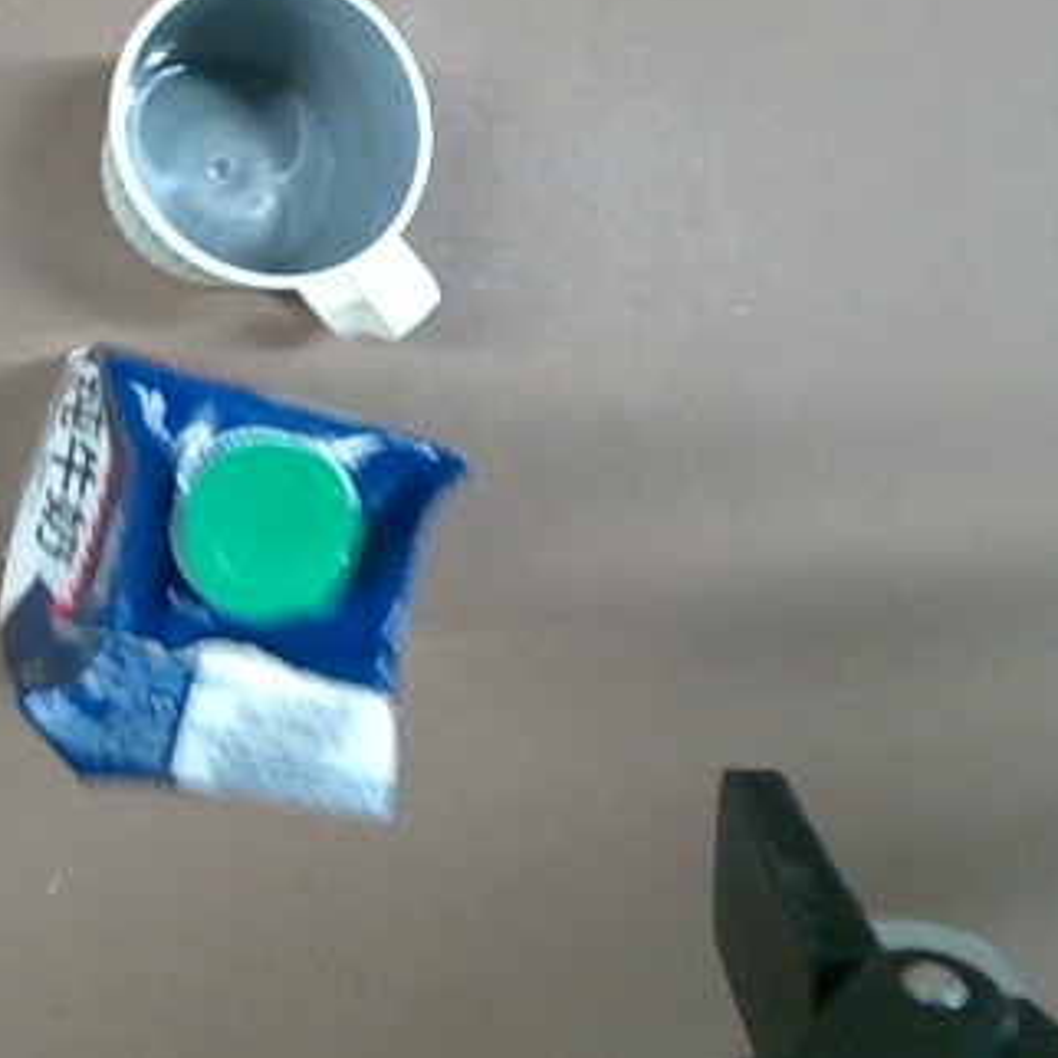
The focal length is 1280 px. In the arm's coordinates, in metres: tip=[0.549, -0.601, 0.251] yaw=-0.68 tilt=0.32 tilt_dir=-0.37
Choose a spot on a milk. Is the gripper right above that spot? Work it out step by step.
Milk: at (238, 586)
Where the gripper would land: (151, 560)
Error right in the image ≈ -0.007 m, after correcting for the viewing angle (in raw pixels, the point is right of the landing spot)
Error up in the image ≈ 0.026 m, after correcting for the viewing angle (in raw pixels, the point is below the landing spot)
Image right, in the arm's axes = (cos(yaw), sin(yaw)) = (cos(-0.68), sin(-0.68)) = (0.778, -0.629)
Image up, in the arm's axes = (-sin(yaw), cos(yaw)) = (0.629, 0.778)
Move = error right × image right + error up × image up = -0.007 × (0.778, -0.629) + 0.026 × (0.629, 0.778) = (0.011, 0.025) m
Target = tip + move = (0.549, -0.601) + (0.011, 0.025) = (0.560, -0.576) m
Length of the move = √(0.011² + 0.025²) = 0.027 m
Lined up (within 0.02 m)? 0.027 ≥ 0.02, so no
